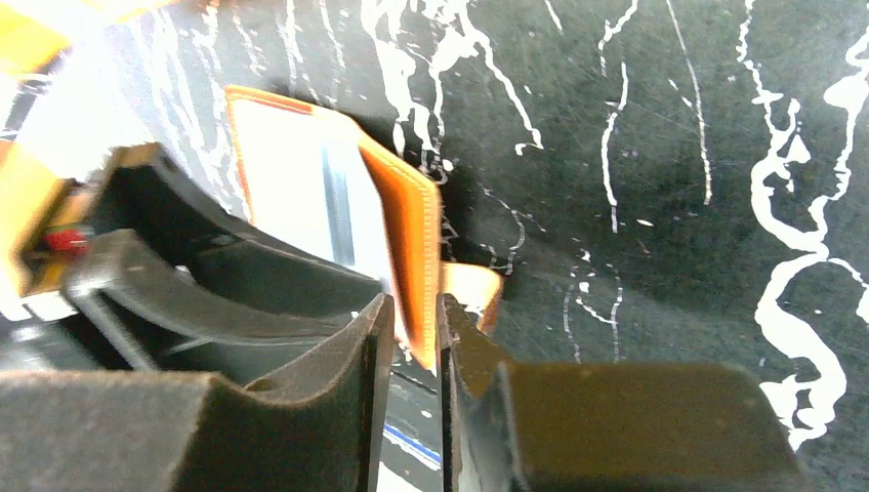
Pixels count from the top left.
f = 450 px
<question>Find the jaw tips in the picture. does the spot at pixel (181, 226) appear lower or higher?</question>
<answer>higher</answer>
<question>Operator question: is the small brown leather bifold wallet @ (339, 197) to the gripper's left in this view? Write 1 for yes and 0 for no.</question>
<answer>1</answer>
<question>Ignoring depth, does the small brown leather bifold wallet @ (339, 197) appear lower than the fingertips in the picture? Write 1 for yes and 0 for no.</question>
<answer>0</answer>
